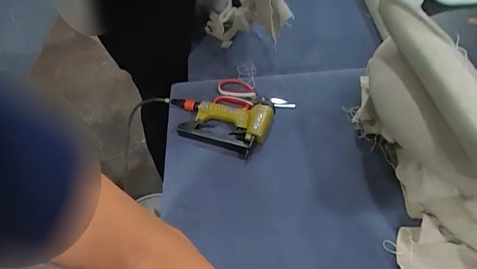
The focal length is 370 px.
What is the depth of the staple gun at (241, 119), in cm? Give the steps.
Edges: (182, 107), (270, 128)
Physical size: about 20.6 cm
Size in pixels = sqrt((270 - 182)^2 + (128 - 107)^2) = 90 px
Depth = focal length * physical size / size in pixels = 370 * 20.6 / 90 = 84.7 cm
